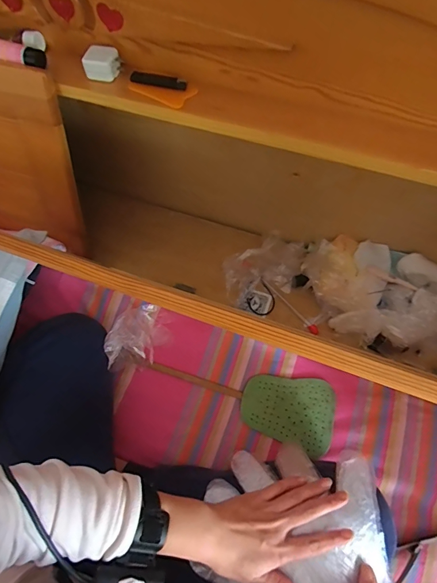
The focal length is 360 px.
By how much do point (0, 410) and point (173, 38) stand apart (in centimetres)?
59.2

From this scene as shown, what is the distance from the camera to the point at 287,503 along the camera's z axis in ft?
1.463

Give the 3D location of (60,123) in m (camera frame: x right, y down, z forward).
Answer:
(-0.248, -0.264, 0.548)

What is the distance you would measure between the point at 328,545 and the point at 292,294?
399mm

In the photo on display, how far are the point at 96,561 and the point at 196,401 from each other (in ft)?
0.984

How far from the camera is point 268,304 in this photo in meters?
0.712

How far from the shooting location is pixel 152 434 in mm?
621

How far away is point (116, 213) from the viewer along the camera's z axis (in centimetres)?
79.6

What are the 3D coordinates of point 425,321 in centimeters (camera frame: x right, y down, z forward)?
(34.2, 4.9, 60.7)

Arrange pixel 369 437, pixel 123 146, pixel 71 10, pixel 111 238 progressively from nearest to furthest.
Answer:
pixel 71 10 → pixel 369 437 → pixel 123 146 → pixel 111 238

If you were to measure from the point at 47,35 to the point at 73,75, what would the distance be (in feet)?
0.316

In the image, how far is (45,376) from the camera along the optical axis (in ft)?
1.861

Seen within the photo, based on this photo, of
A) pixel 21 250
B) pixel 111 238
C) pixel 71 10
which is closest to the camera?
pixel 21 250

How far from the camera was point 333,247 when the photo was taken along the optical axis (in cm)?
67.5

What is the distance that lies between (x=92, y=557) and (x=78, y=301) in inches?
17.76

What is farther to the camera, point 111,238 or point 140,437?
point 111,238

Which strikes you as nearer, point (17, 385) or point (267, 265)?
point (17, 385)

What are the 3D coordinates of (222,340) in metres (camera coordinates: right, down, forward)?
(0.006, 0.090, 0.665)

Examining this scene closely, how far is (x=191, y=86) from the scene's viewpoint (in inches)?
19.30

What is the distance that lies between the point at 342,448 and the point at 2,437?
21.01 inches

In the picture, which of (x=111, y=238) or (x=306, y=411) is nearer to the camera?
(x=306, y=411)

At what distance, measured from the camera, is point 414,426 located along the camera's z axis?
1.971 feet

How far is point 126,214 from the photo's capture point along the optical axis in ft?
2.626
